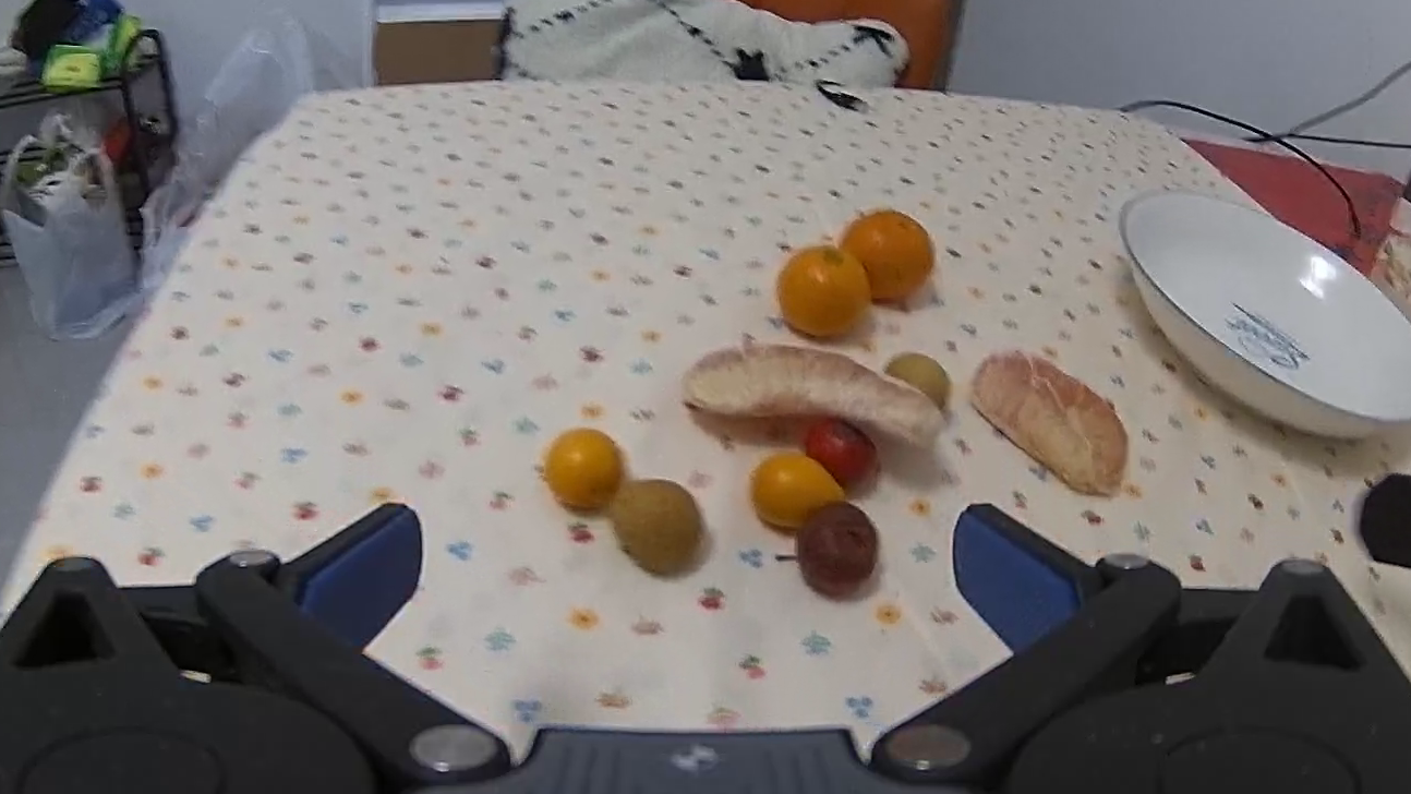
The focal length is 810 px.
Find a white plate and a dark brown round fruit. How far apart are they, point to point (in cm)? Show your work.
White plate: at (1261, 305), depth ≈ 39.1 cm
Dark brown round fruit: at (837, 542), depth ≈ 22.9 cm
Difference in the image plane ≈ 30.0 cm
Depth difference = 39.1 - 22.9 = 16.2 cm
Distance = √(difference in the image plane² + depth difference²) = √(30.0² + 16.2²) = 34.1 cm
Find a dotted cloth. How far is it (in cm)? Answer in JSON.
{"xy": [425, 281], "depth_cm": 35.0}
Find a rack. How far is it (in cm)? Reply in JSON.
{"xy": [146, 153], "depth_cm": 150.9}
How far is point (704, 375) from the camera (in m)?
0.285
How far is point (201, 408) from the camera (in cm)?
26.8
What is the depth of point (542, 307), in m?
0.342
